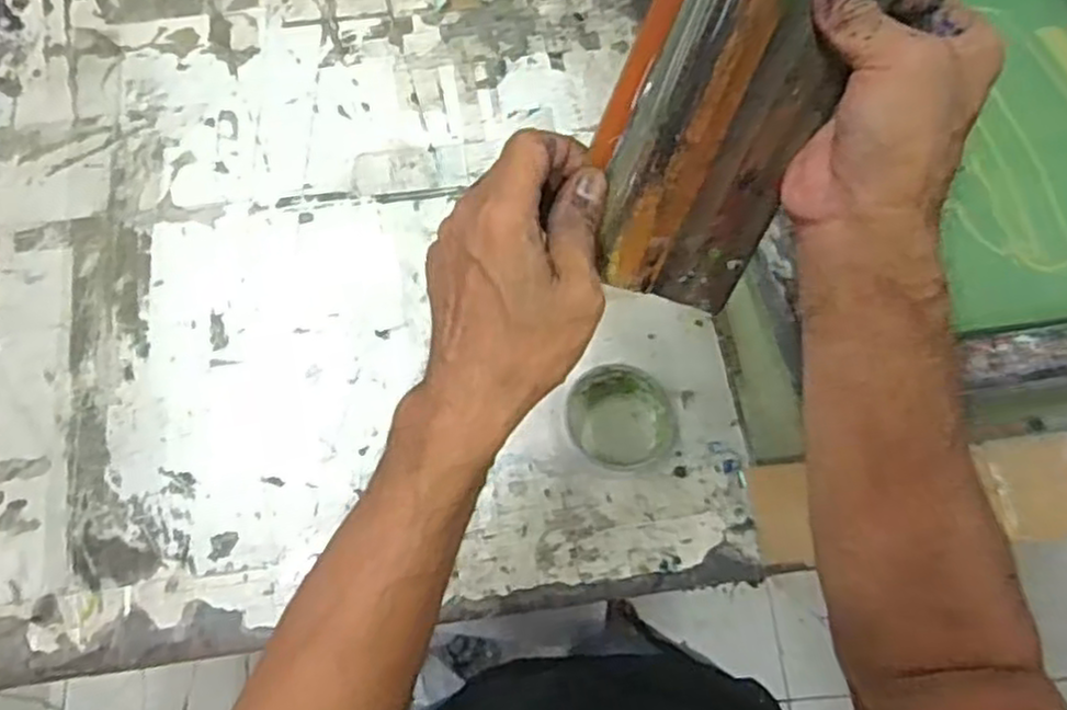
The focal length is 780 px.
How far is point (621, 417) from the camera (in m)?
0.62
